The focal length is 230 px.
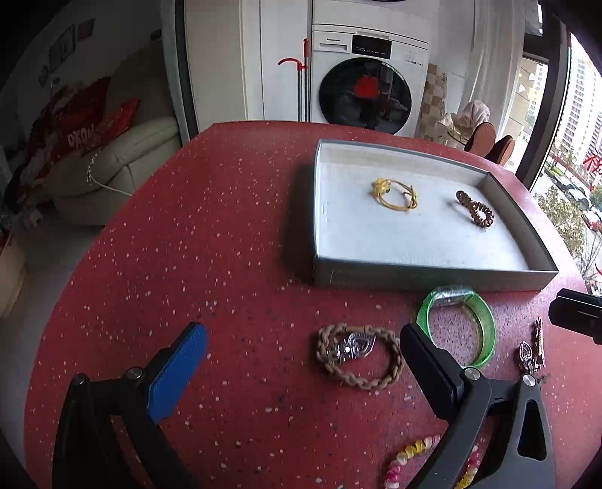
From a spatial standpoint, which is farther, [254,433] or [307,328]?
[307,328]

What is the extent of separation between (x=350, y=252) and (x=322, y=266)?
52mm

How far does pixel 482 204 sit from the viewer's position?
9.02 inches

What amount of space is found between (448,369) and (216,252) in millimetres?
192

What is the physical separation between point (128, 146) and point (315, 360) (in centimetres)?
99.5

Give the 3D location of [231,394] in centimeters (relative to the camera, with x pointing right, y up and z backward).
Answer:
(-4.5, -8.6, -12.4)

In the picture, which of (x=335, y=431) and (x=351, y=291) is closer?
(x=335, y=431)

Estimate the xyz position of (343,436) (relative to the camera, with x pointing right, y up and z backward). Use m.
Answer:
(0.024, -0.107, -0.107)

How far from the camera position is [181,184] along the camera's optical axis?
281 millimetres

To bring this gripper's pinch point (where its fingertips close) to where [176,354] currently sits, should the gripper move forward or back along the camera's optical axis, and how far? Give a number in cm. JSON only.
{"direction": "back", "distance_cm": 5.3}

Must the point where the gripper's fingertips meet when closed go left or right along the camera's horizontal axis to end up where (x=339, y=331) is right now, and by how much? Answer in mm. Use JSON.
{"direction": "right", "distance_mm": 24}

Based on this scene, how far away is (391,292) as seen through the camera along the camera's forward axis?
0.174 m

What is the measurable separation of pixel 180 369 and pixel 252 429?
0.070m

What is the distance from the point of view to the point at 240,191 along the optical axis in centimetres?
26.2

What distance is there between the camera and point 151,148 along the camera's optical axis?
0.777 metres

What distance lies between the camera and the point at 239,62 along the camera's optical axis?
674mm

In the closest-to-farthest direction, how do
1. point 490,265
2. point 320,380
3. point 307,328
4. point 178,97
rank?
point 320,380
point 307,328
point 490,265
point 178,97

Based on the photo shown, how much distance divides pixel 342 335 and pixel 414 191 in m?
0.198

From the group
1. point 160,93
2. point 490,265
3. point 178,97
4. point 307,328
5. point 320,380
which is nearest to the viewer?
point 320,380

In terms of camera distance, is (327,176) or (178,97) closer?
(327,176)

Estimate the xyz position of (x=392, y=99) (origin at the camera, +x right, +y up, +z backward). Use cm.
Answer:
(46.5, 82.4, -93.6)

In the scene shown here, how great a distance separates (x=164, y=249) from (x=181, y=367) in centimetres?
16.1

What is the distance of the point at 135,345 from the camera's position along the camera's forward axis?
13.8 cm

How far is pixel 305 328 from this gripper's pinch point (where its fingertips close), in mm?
29

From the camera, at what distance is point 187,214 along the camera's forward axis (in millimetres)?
236

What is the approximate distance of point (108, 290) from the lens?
16.8 centimetres

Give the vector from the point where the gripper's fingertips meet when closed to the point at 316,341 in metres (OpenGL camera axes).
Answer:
(0.009, -0.022, -0.019)
